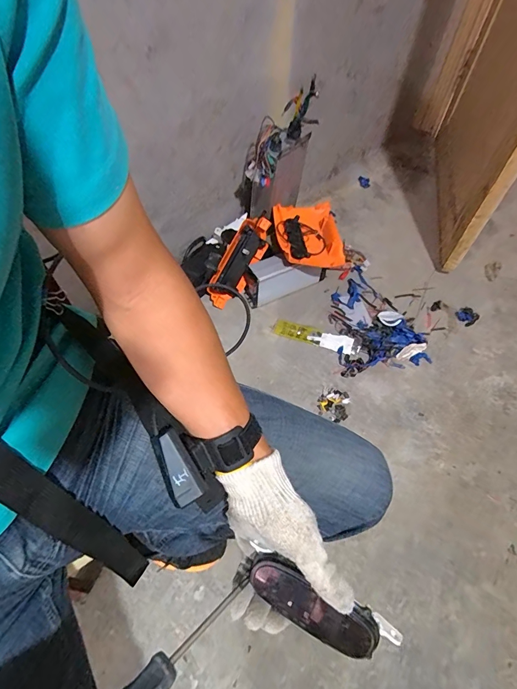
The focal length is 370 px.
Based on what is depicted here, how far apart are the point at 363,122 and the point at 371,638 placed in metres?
1.564

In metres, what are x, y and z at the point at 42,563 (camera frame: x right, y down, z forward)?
(-0.182, 0.184, 0.310)

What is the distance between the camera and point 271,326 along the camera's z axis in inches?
41.37

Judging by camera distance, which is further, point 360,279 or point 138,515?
point 360,279

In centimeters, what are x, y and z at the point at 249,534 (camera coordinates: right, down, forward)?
(-0.9, 18.9, 36.6)

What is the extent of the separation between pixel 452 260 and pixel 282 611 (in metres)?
1.153

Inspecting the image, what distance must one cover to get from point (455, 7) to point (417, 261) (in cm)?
95.9

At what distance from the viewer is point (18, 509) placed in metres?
0.276

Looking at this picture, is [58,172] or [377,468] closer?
[58,172]

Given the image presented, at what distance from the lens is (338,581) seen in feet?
1.084

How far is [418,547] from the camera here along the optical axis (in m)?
0.747

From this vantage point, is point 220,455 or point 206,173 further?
point 206,173

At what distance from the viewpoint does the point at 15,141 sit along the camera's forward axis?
18.8cm

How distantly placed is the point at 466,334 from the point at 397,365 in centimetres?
26.9

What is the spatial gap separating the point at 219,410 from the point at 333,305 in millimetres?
832

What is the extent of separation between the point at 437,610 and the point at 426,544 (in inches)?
4.26

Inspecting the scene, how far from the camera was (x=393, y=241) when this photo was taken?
4.432ft

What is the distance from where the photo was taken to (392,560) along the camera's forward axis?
0.733m

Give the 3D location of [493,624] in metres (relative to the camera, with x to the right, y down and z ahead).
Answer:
(0.433, 0.517, 0.679)

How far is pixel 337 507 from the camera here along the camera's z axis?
417mm

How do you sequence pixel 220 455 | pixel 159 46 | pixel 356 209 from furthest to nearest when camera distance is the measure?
pixel 356 209
pixel 159 46
pixel 220 455

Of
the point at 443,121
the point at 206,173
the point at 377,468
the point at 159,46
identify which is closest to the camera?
the point at 377,468

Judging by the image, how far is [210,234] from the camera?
1.074m
